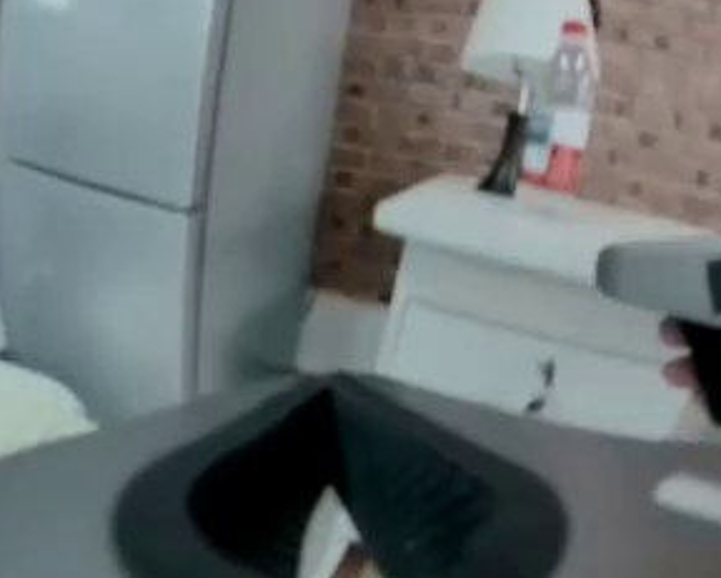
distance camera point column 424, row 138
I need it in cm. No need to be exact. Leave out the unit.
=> 85
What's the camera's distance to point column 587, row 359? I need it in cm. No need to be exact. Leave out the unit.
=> 35
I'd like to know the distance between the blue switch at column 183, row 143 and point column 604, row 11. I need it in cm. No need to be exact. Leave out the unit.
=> Not in the image.
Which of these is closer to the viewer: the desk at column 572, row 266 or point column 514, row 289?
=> desk at column 572, row 266
